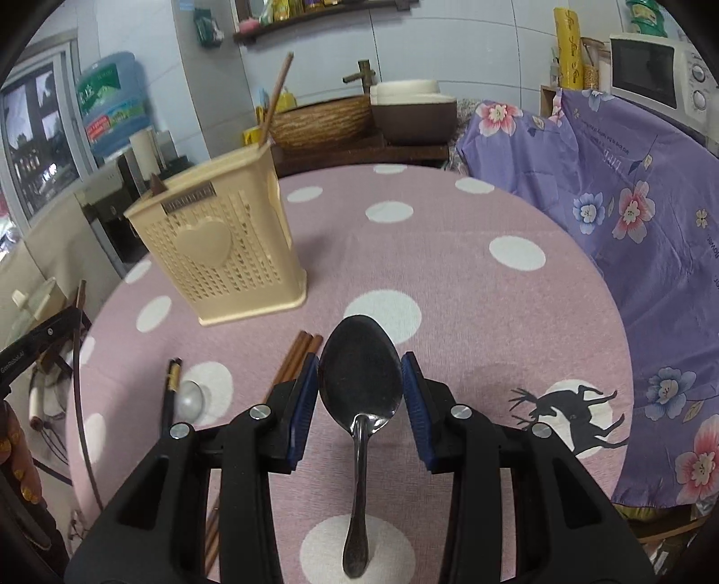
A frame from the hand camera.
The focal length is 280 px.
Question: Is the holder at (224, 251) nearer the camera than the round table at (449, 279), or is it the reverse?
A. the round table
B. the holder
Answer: B. the holder

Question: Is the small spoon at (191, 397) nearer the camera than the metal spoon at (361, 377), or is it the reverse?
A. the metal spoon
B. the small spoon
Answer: A. the metal spoon

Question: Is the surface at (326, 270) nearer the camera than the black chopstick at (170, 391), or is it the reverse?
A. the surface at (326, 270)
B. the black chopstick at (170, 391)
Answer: B. the black chopstick at (170, 391)

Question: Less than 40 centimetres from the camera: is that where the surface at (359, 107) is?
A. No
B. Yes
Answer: A. No

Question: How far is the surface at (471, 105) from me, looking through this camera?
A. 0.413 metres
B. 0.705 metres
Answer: B. 0.705 metres

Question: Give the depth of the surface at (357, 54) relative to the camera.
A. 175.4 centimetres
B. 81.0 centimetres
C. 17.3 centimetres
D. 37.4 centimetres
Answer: B. 81.0 centimetres

